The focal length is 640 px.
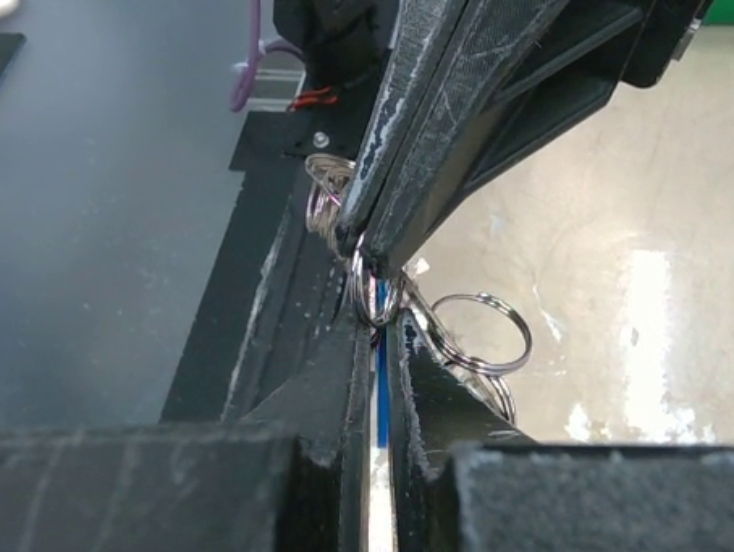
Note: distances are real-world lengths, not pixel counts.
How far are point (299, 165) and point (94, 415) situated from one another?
254mm

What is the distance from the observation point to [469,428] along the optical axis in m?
0.079

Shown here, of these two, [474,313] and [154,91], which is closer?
[474,313]

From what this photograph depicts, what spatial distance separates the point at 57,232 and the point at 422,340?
21.25 inches

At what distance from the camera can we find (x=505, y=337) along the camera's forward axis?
17.67 inches

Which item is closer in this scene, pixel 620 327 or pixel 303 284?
pixel 620 327

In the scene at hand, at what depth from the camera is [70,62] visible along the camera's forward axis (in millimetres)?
674

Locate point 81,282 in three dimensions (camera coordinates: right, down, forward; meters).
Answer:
(-0.240, 0.005, 0.542)

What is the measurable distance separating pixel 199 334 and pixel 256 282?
0.191 ft

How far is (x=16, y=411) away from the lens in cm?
50.0

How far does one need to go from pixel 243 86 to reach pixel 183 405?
0.300 metres

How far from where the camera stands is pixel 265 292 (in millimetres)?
500

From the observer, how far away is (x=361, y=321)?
0.129 m

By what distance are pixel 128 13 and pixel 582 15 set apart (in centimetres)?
68.3

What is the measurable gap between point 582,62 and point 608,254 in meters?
0.338

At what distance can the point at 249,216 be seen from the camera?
0.533 m

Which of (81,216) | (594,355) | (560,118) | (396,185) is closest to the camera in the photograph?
(396,185)

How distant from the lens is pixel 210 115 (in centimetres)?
59.4

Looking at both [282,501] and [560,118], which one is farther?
[560,118]

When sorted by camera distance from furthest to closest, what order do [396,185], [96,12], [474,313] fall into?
[96,12] > [474,313] > [396,185]

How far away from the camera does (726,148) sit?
473 millimetres

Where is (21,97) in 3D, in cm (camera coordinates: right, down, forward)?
(-36.3, -18.7, 66.6)

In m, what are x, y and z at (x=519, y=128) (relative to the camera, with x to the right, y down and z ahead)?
(0.034, -0.033, 0.139)
